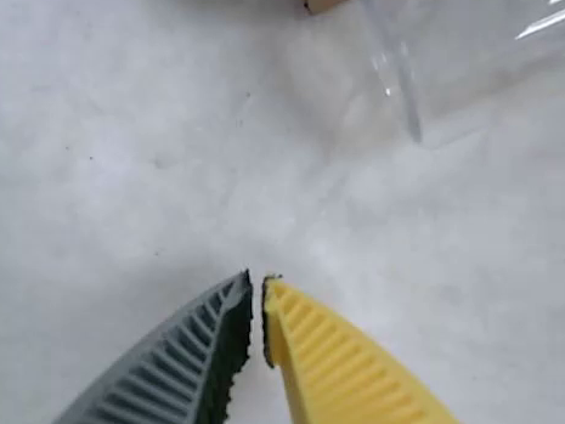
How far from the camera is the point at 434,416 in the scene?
0.281 ft

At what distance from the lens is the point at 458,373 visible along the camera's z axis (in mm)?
138

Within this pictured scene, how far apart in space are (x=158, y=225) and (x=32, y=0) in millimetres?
75

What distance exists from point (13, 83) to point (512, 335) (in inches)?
5.96

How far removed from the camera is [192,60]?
14.9cm

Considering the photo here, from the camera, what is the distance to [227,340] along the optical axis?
11.1 centimetres

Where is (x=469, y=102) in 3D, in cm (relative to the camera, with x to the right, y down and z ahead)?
(4.8, -2.8, 13.8)

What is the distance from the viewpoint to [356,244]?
0.467 feet

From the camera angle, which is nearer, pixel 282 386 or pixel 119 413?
pixel 119 413

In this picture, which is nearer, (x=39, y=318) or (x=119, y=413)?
(x=119, y=413)

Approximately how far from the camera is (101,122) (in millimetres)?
153

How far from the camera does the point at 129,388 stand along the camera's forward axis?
92 millimetres

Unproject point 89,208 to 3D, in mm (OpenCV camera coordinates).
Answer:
(-53, -1, 153)

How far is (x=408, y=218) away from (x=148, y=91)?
7.8cm

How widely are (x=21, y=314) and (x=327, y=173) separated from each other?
0.308 feet

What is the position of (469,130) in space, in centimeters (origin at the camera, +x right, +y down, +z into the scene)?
(4.8, -2.1, 13.8)

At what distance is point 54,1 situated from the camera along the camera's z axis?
15.7 centimetres

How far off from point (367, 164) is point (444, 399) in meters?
0.063

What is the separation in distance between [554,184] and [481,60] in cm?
3.6

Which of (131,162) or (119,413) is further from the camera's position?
(131,162)

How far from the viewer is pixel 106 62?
154mm
